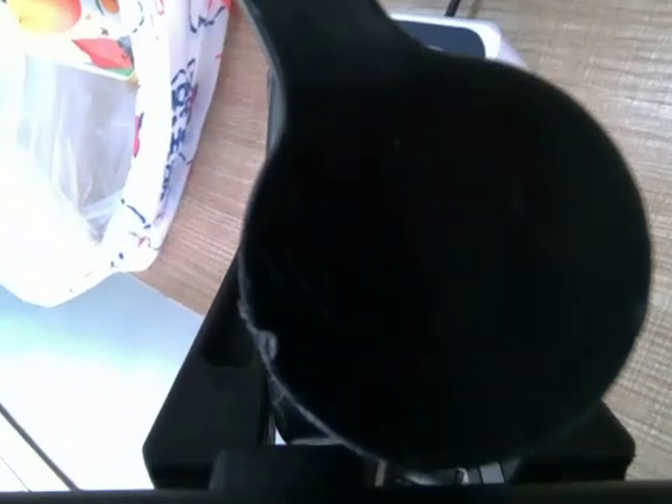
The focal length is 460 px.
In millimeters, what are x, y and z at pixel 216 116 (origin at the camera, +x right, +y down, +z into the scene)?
(-93, -105, 351)

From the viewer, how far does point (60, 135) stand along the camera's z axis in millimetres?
377

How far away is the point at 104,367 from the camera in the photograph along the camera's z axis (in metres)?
1.743

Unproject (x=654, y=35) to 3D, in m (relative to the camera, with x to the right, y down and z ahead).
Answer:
(0.143, -0.097, 0.212)

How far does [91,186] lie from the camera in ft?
1.303

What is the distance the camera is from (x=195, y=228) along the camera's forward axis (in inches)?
14.43

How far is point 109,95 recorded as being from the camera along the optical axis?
398 millimetres

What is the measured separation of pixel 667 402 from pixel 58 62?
1.514 feet

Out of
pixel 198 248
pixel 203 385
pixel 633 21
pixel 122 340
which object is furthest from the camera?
pixel 122 340

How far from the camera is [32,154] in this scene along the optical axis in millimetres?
363

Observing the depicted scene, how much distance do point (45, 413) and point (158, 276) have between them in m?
2.054

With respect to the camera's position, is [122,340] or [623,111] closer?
[623,111]

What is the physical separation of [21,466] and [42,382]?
1.366 ft

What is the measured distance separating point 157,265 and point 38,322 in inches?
79.15

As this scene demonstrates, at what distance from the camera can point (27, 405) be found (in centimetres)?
204.3

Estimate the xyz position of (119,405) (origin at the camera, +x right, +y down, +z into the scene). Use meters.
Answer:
(-0.820, 0.582, 1.699)

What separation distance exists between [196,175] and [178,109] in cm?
8.1

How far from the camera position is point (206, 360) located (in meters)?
0.083

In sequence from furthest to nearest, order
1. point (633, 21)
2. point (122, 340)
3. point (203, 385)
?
point (122, 340) > point (633, 21) > point (203, 385)

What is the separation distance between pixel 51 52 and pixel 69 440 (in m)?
2.034

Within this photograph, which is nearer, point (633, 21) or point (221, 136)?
point (633, 21)

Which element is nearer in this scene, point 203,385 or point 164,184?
point 203,385

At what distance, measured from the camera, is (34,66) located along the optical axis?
0.351m
